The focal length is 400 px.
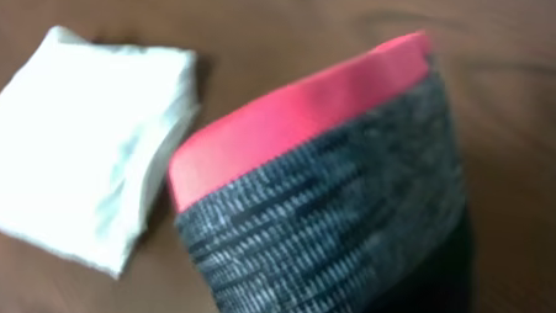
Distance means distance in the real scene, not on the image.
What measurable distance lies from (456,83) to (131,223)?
337mm

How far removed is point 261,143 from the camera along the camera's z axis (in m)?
0.07

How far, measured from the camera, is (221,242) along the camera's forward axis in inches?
2.75

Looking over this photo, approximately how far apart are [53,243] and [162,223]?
10.4cm

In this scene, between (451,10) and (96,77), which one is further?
(96,77)

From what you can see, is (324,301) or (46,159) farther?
(46,159)

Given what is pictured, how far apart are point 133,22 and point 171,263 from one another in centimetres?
32.9

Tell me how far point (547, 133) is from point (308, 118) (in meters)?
0.34

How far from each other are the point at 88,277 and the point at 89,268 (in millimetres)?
11

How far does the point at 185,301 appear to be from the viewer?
1.261 feet

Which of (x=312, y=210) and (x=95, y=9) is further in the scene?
(x=95, y=9)

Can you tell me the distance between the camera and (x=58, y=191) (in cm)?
39.6

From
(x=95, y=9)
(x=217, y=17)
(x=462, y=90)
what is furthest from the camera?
(x=95, y=9)

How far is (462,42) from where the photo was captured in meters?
0.38

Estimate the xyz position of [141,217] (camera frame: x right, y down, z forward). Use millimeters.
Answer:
(-136, 61, 395)

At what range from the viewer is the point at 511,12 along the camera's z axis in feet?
1.22

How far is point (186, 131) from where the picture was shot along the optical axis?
0.44 m

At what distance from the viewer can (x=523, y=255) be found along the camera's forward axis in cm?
30.3

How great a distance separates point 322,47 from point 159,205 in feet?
0.80

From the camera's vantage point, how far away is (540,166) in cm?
32.1

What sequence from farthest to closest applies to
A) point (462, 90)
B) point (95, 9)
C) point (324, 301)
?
1. point (95, 9)
2. point (462, 90)
3. point (324, 301)

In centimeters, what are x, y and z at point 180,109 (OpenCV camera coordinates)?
(-10.3, -5.0, 42.9)

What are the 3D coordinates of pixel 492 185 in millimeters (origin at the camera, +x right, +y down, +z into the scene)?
(178, 24, 328)
